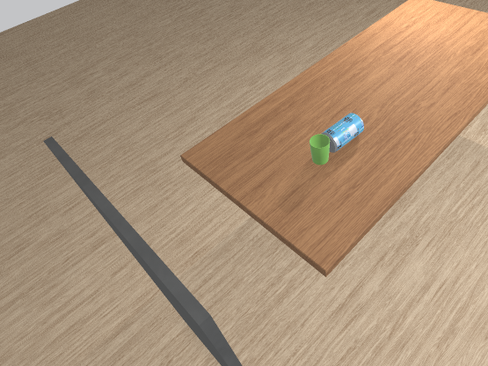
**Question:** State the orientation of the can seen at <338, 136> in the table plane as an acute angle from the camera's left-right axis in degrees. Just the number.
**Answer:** 38

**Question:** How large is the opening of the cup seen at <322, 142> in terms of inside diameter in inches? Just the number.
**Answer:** 2.1

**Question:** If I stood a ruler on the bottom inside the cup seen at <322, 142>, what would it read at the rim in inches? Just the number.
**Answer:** 2.6

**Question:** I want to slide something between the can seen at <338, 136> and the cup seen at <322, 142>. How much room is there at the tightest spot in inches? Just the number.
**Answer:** 0.3

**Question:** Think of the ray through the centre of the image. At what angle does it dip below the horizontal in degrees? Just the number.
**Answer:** 48

